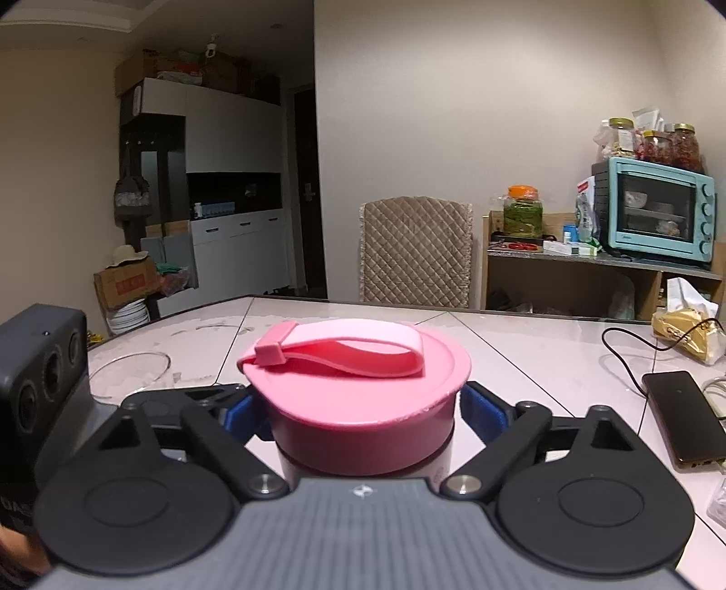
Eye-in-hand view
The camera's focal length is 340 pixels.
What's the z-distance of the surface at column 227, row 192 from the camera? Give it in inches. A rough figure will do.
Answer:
Around 106in
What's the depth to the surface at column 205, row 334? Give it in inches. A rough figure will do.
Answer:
Around 22in
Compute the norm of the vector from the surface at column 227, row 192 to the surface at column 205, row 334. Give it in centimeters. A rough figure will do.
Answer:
Around 256cm
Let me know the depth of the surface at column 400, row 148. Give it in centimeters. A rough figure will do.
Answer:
Around 131cm
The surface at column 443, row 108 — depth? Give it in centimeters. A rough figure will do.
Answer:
Around 118cm
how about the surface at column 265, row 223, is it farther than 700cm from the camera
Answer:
No
